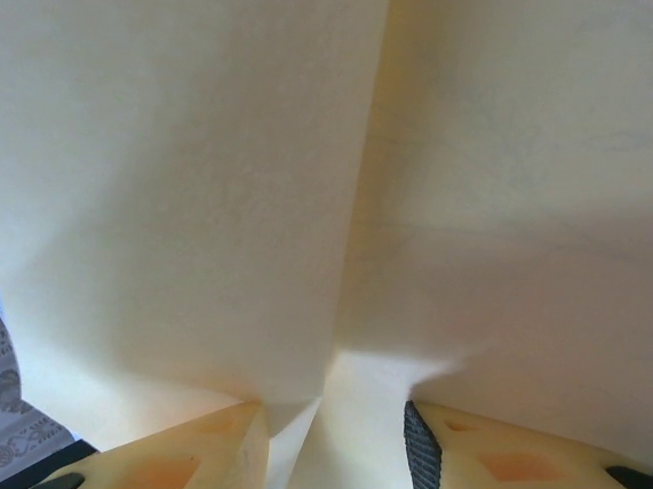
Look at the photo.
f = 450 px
The estimated depth of point (45, 191) from the camera is 8.8 centimetres.
Of point (343, 470) and point (219, 102), the camera is farther from point (343, 470).
Relative to the camera, point (280, 301) sits at a depth of 8.4 centimetres.
The camera is separated from point (425, 168) by 6.7 centimetres.
In camera coordinates, point (294, 320) has a depth of 8.6 centimetres.
